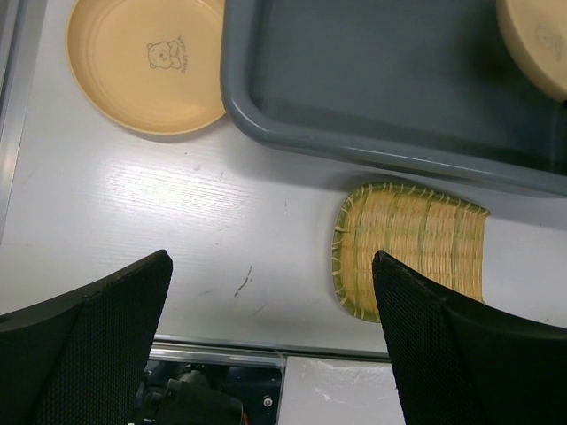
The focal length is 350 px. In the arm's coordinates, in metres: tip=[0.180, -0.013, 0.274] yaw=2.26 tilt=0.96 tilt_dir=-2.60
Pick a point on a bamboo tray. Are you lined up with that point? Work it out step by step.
Bamboo tray: at (412, 249)
Spot straight below the gripper: (234, 244)
Error right in the image ≈ 0.222 m
Error up in the image ≈ -0.006 m
Image right, in the arm's axes = (cos(yaw), sin(yaw)) = (cos(2.26), sin(2.26)) = (-0.636, 0.772)
Image up, in the arm's axes = (-sin(yaw), cos(yaw)) = (-0.772, -0.636)
Move = error right · image right + error up · image up = 0.222 · (-0.636, 0.772) + (-0.006) · (-0.772, -0.636) = (-0.137, 0.175) m
New position = tip + move = (0.180, -0.013) + (-0.137, 0.175) = (0.043, 0.162) m
Distance to move = √((-0.137)² + 0.175²) = 0.222 m
Lined up (within 0.02 m)? 0.222 ≥ 0.02, so no
